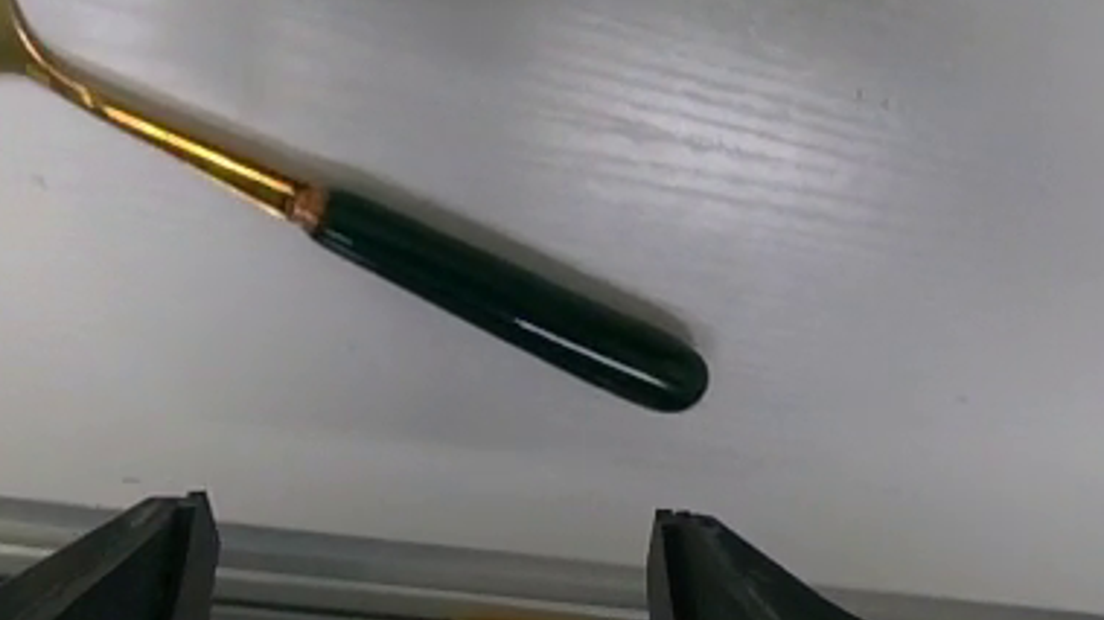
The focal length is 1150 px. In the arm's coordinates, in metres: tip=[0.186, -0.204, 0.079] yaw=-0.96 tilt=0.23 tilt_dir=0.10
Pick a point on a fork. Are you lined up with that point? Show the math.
Fork: at (499, 304)
Spot straight below the gripper: (395, 268)
Gap right in the image ~ 0.018 m
Gap up in the image ~ -0.009 m
Image right, in the arm's axes = (cos(yaw), sin(yaw)) = (cos(-0.96), sin(-0.96)) = (0.574, -0.819)
Image up, in the arm's axes = (-sin(yaw), cos(yaw)) = (0.819, 0.574)
Move = gap right * image right + gap up * image up = 0.018 * (0.574, -0.819) + (-0.009) * (0.819, 0.574) = (0.003, -0.020) m
New position = tip + move = (0.186, -0.204) + (0.003, -0.020) = (0.189, -0.224) m
Length of the move = sqrt(0.003**2 + (-0.020)**2) = 0.02022 m
Lined up (within 0.02 m)? 0.02022 >= 0.02, so no
